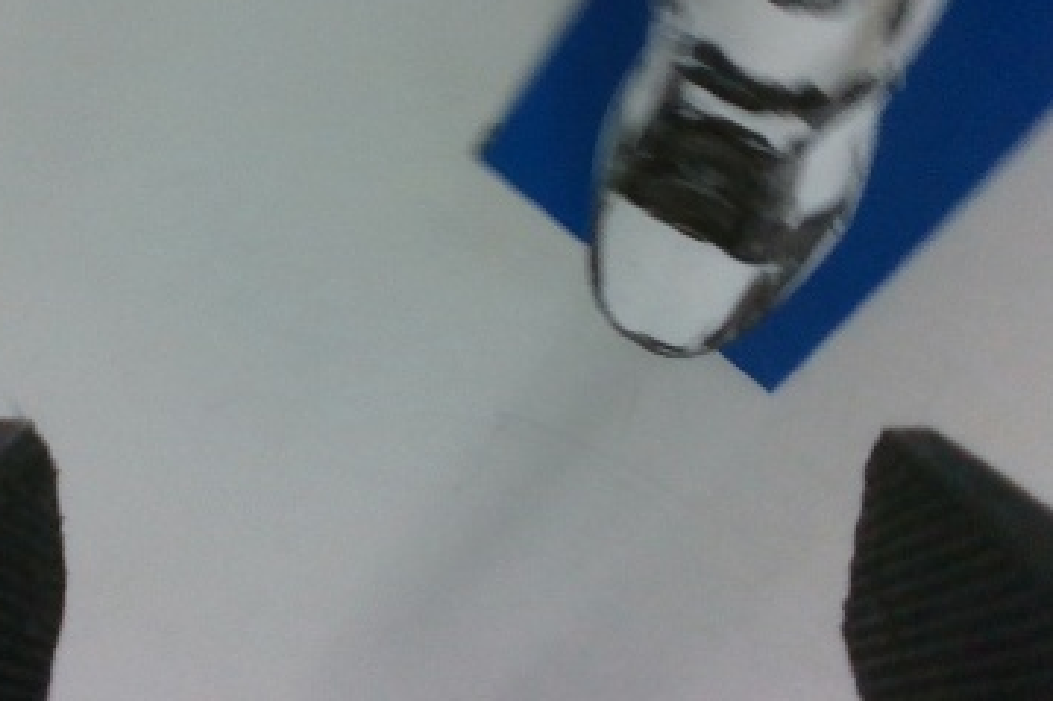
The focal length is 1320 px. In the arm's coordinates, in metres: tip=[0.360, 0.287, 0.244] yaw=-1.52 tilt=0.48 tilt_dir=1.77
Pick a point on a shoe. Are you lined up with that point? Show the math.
Shoe: at (693, 118)
Going straight down, the gripper lands at: (792, 50)
Offset right in the image ≈ -0.017 m
Offset up in the image ≈ -0.018 m
Image right, in the arm's axes = (cos(yaw), sin(yaw)) = (cos(-1.52), sin(-1.52)) = (0.051, -0.999)
Image up, in the arm's axes = (-sin(yaw), cos(yaw)) = (0.999, 0.051)
Move = offset right × image right + offset up × image up = -0.017 × (0.051, -0.999) + (-0.018) × (0.999, 0.051) = (-0.019, 0.016) m
Goal = tip + move = (0.360, 0.287) + (-0.019, 0.016) = (0.341, 0.303) m
Length of the move = √((-0.019)² + 0.016²) = 0.025 m
Lined up (within 0.02 m)? 0.025 ≥ 0.02, so no
